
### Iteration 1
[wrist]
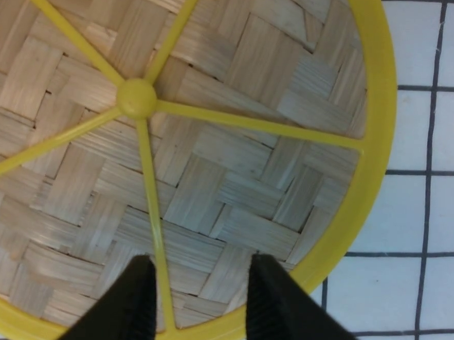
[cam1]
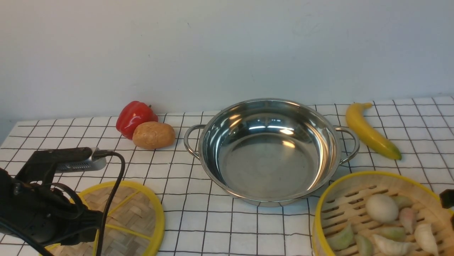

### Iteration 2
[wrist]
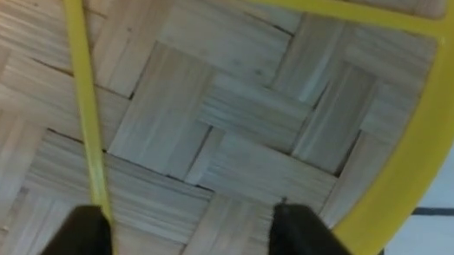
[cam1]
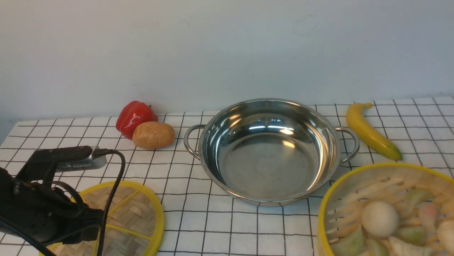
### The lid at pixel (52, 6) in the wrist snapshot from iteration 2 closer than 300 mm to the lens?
yes

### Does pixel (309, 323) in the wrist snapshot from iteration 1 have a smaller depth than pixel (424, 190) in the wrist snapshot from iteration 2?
yes

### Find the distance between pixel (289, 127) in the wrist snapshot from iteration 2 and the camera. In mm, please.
192 mm

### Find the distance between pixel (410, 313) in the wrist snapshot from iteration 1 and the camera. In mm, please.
232 mm

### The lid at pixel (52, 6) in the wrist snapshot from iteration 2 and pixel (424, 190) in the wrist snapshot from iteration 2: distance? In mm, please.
108 mm

